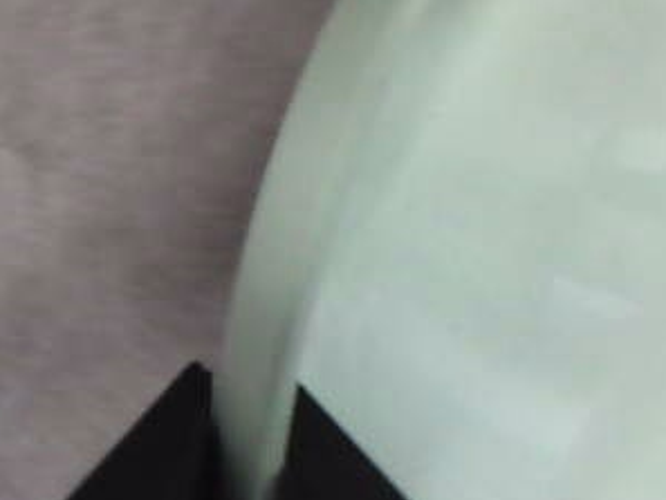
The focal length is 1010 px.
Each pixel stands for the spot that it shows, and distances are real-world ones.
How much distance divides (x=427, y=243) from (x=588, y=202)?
3.8cm

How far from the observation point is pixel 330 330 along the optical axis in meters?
0.134

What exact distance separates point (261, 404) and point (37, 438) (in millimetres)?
122

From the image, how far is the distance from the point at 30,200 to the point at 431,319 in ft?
0.303

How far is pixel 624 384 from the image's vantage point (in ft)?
0.625

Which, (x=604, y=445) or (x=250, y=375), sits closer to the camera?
(x=250, y=375)

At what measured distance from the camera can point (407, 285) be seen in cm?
14.4

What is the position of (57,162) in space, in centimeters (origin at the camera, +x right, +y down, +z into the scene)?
(-5.6, -1.7, 20.1)

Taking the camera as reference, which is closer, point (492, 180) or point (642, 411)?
point (492, 180)

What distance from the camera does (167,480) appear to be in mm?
94

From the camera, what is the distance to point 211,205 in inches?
8.40

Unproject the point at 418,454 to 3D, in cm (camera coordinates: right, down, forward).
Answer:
(1.2, 3.0, 15.5)

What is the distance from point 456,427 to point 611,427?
0.043 metres

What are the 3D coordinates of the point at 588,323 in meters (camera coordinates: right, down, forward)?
(0.043, 0.012, 0.179)

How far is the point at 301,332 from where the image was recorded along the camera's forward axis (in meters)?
0.097

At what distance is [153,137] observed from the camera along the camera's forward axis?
0.207 metres

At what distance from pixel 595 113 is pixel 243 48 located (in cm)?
7.9

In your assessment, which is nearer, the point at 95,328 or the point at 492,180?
the point at 492,180

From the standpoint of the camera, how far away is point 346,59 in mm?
104

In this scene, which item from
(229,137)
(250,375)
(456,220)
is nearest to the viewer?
(250,375)

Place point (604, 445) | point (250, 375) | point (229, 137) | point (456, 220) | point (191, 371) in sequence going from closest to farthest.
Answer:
point (250, 375) → point (191, 371) → point (456, 220) → point (604, 445) → point (229, 137)

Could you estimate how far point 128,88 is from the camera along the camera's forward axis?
20.4cm
